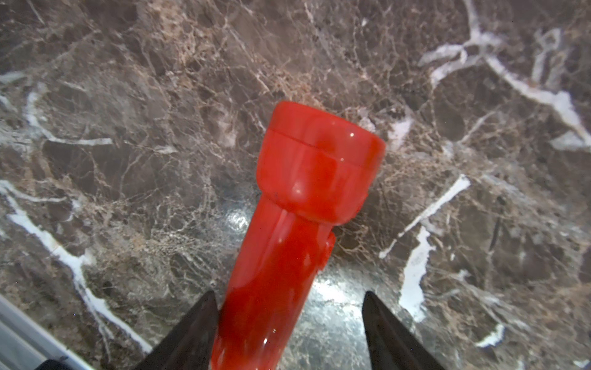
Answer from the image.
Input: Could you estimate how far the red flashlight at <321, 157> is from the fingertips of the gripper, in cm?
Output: around 6.6 centimetres
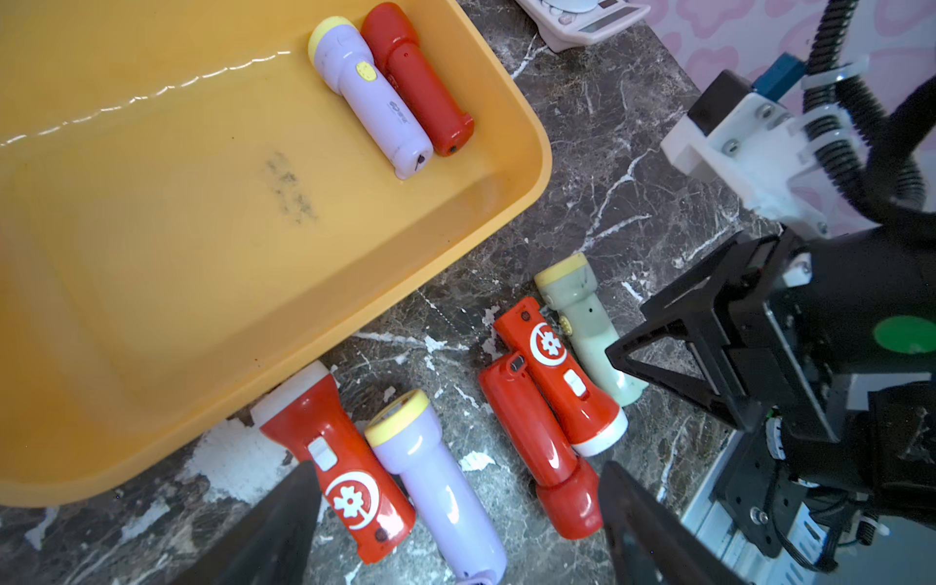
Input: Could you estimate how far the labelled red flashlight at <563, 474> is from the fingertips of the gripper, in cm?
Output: around 16.4 centimetres
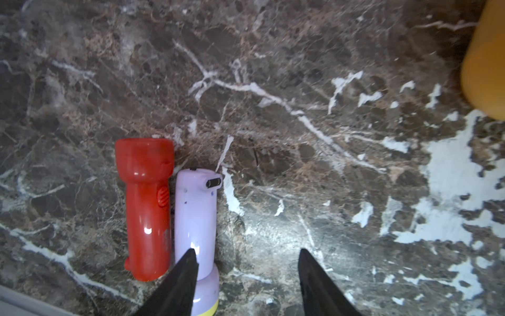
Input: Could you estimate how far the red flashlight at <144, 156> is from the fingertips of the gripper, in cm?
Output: around 10.8 centimetres
